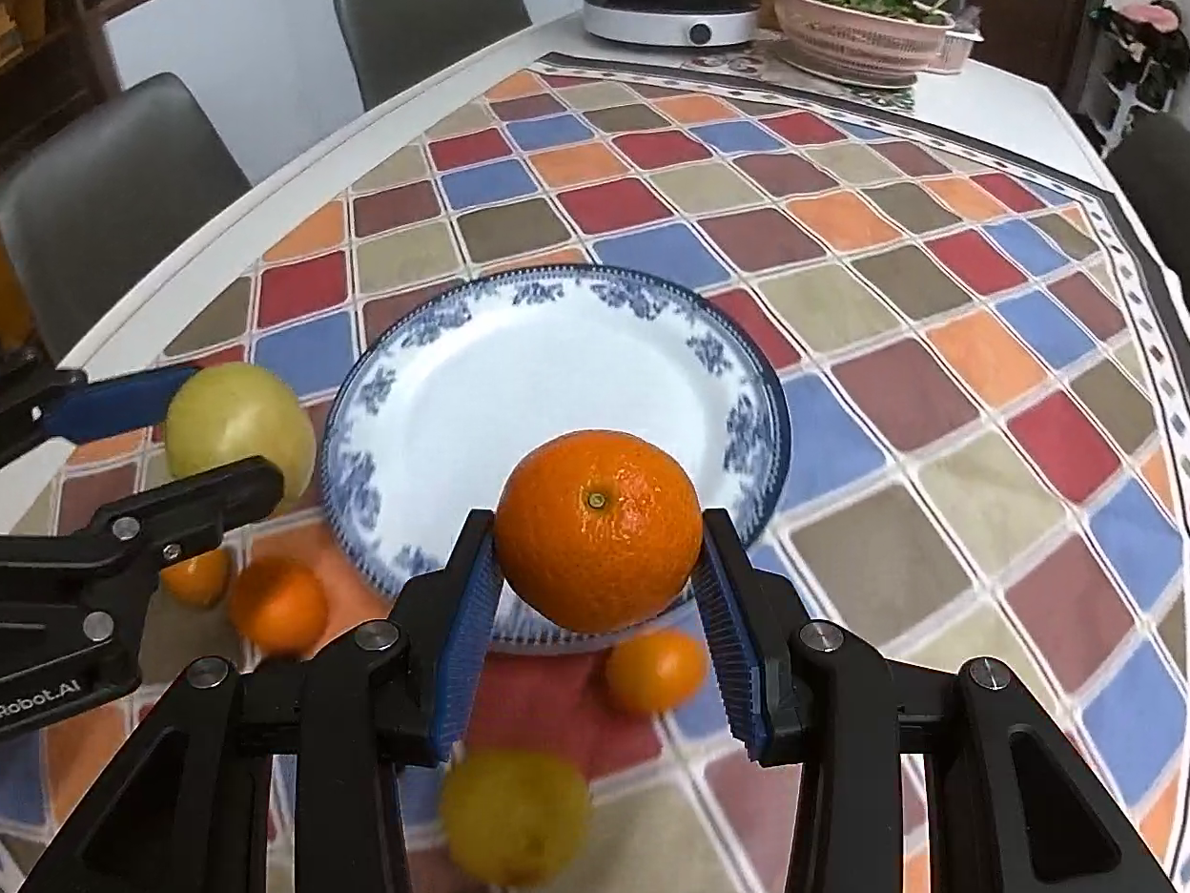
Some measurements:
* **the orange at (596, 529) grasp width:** 3.8 centimeters
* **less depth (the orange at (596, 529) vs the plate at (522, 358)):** The orange
